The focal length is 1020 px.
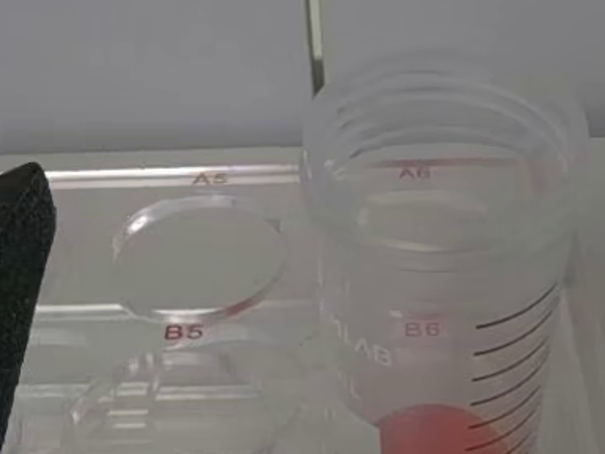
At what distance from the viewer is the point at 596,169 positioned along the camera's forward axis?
1.022 ft

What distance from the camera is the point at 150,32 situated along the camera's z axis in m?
0.299

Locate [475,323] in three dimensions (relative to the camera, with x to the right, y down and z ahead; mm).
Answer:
(19, 11, 112)

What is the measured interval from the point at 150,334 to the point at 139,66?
9.5 cm

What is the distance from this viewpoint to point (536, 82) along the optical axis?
12.17 inches

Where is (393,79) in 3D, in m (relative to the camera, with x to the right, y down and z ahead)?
(0.028, -0.044, 0.302)

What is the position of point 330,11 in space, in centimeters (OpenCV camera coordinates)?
(0.9, -6.2, 29.4)

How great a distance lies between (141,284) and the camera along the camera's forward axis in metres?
0.264

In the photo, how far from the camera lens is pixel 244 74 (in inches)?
12.11

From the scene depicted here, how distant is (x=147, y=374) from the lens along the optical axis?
23.7 centimetres

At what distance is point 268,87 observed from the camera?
0.311 metres

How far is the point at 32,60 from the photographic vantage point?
30.5cm

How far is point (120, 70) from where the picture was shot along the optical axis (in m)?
0.307
